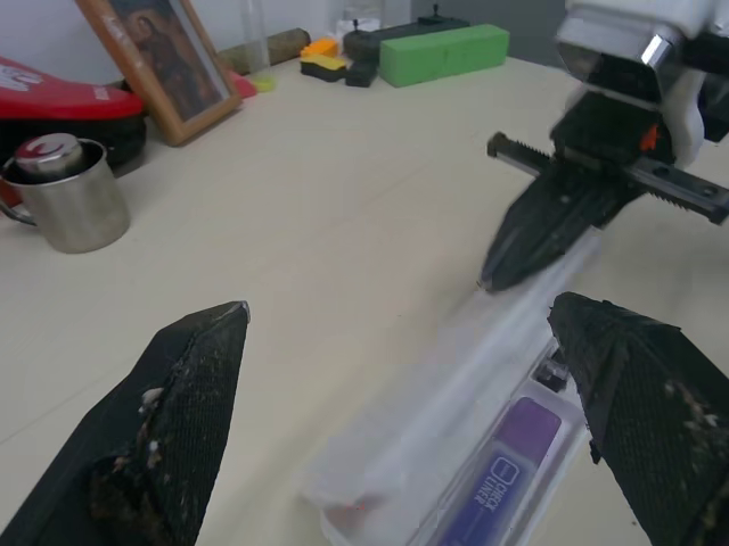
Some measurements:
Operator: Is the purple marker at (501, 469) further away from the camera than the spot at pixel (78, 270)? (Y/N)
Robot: N
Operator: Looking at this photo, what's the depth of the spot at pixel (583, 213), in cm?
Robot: 20.9 centimetres
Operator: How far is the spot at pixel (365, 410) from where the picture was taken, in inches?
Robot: 10.3 inches
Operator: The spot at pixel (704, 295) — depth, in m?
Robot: 0.323 metres
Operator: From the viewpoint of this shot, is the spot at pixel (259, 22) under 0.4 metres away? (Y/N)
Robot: N
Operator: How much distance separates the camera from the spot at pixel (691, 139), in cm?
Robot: 21.5 centimetres
